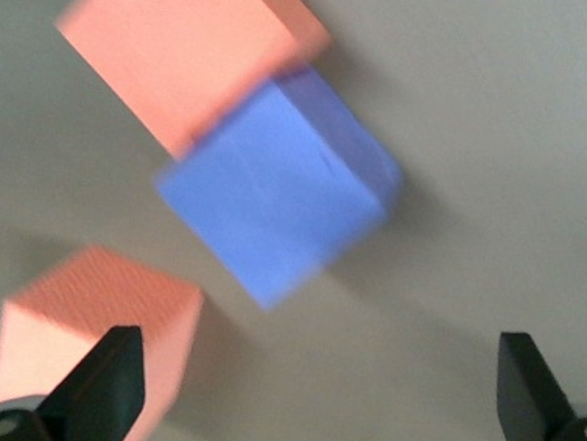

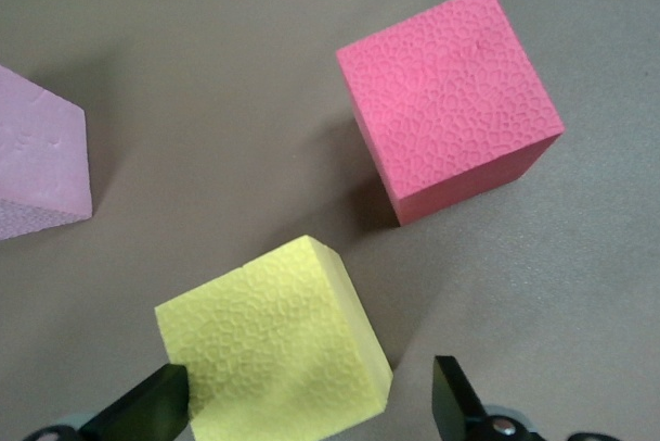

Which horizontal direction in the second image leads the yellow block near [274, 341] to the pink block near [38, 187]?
Left
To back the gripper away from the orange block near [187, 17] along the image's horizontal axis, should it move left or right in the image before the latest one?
Right
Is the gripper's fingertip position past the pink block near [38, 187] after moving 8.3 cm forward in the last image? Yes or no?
Yes
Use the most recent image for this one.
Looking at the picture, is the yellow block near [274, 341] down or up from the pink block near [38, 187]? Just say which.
Down
